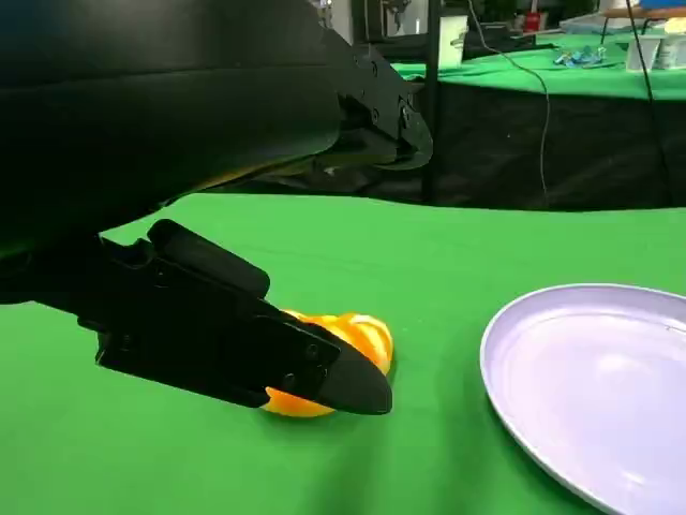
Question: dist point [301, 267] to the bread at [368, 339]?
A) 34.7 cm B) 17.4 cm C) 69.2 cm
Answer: B

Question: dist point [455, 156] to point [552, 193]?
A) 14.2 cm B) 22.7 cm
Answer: B

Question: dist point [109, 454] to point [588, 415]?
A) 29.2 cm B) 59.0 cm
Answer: A

